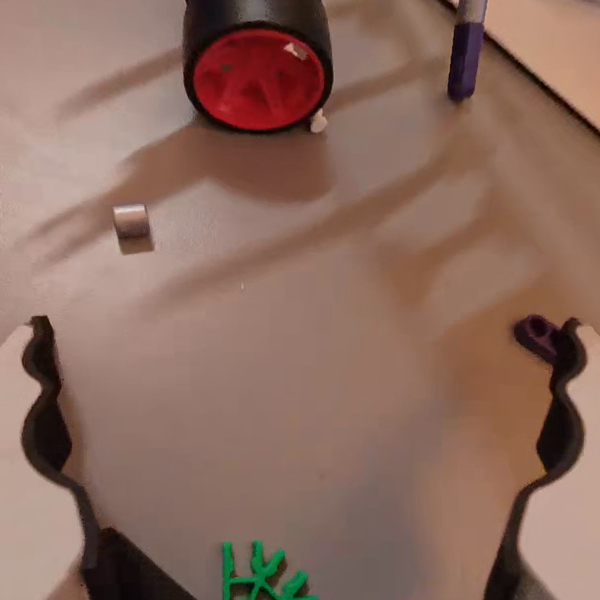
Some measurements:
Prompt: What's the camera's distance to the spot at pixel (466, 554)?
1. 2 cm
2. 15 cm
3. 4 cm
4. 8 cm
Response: 2.

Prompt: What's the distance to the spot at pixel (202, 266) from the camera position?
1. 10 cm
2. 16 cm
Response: 2.

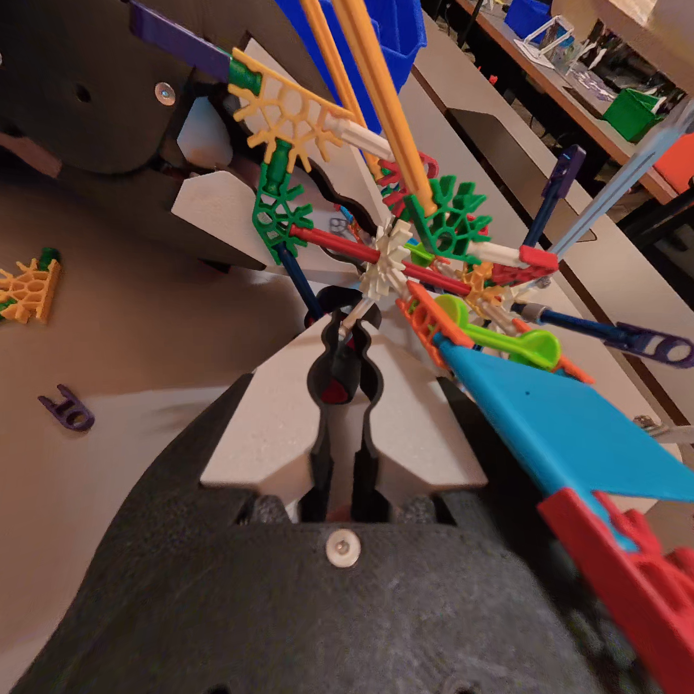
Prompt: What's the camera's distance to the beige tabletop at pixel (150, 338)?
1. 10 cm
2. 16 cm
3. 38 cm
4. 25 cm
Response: 2.

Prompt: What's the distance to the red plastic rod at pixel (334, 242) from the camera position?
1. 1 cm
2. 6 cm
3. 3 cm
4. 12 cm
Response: 4.

